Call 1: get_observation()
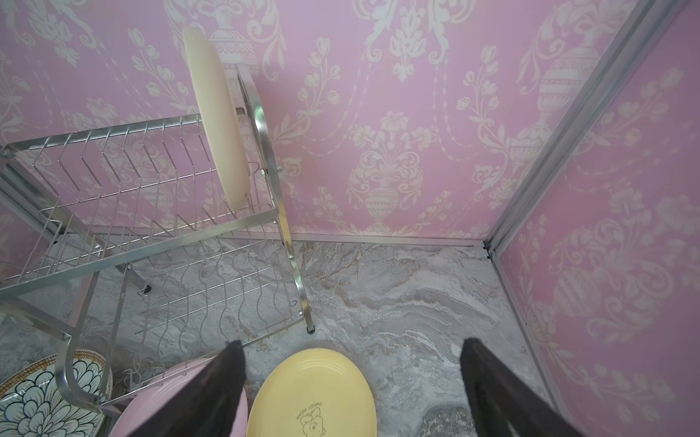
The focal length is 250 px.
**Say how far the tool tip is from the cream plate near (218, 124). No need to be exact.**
Approx. 22cm.

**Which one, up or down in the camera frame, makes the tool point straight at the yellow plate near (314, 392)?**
Down.

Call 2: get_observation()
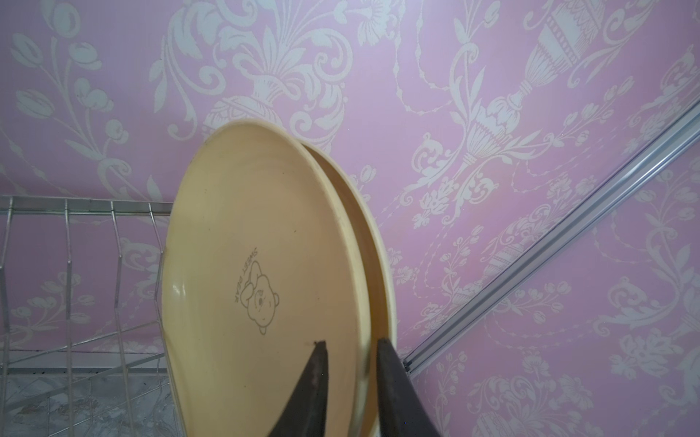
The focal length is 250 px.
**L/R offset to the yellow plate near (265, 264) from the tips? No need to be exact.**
5cm to the left.

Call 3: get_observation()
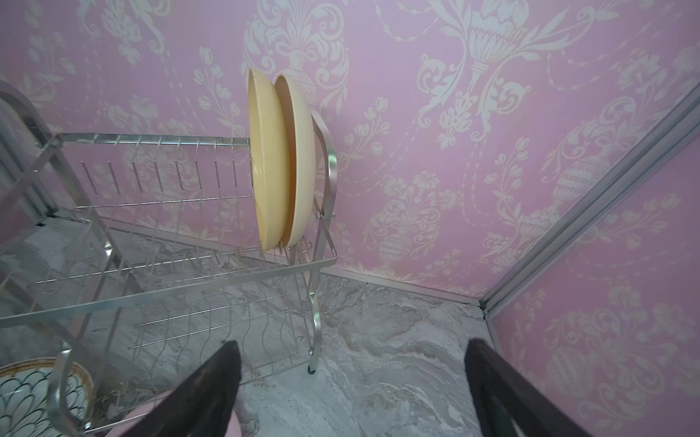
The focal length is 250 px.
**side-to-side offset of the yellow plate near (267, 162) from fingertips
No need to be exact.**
7cm to the left.

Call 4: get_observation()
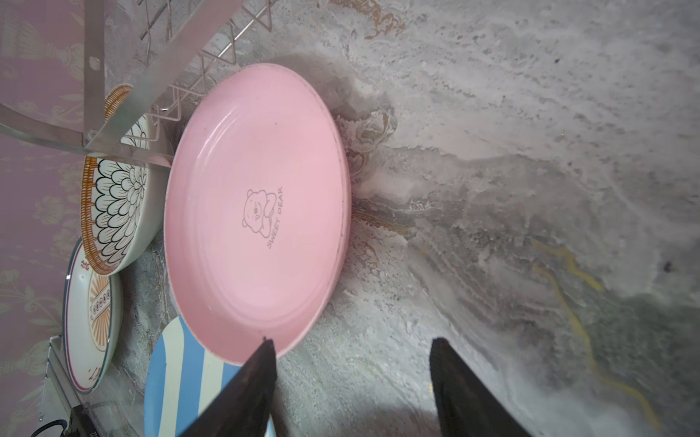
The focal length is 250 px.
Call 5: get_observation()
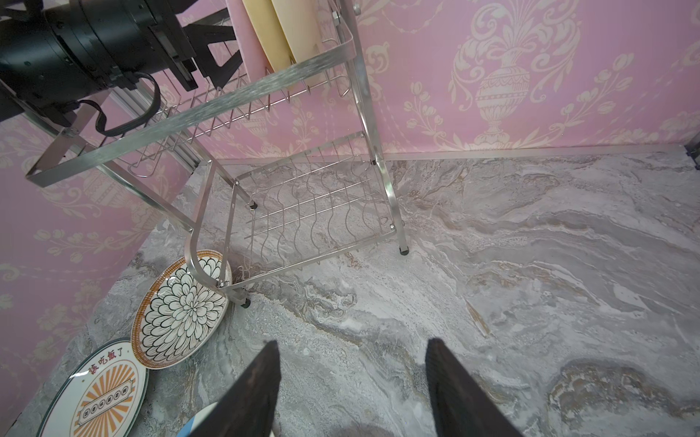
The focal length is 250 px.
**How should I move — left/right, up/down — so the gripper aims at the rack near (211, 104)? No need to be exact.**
11cm to the left, 7cm up.

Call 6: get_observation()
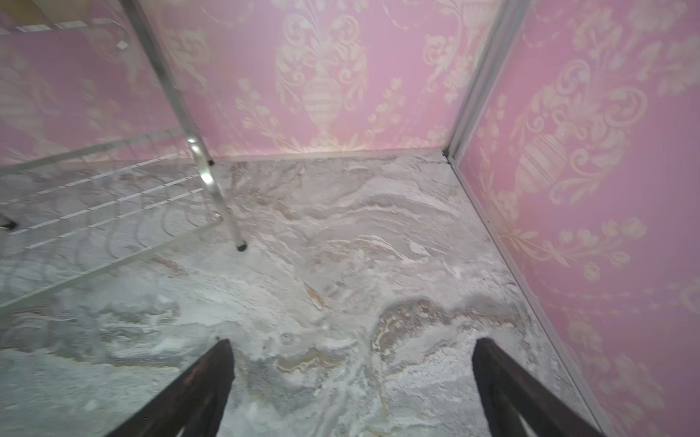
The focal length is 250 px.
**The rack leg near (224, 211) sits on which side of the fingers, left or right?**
Left.

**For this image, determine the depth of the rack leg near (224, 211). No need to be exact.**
Approx. 33cm.

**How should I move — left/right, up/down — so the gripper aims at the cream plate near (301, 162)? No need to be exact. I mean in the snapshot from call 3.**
4cm to the left, 2cm up.

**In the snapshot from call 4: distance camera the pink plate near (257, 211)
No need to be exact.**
Approx. 21cm.

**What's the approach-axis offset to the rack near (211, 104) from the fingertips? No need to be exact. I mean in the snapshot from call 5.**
Approx. 14cm.

